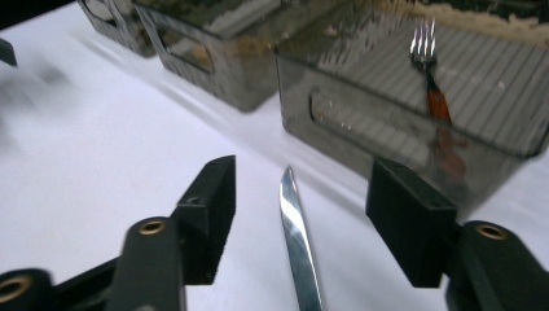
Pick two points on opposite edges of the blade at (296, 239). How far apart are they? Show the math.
Actual span ≈ 1.4 cm
Endpoints: (286, 242), (307, 237)
Span in pixels = sqrt((307 - 286)^2 + (242 - 237)^2) = 22 px
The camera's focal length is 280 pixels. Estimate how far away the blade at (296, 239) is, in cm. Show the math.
Depth = focal length * actual span / span in pixels = 280 * 1.4 / 22 = 17.8 cm
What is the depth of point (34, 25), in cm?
46.3
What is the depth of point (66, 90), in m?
0.331
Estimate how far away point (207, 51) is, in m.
0.235
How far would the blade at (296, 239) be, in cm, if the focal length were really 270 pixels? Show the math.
Depth = focal length * actual span / span in pixels = 270 * 1.4 / 22 = 17.2 cm
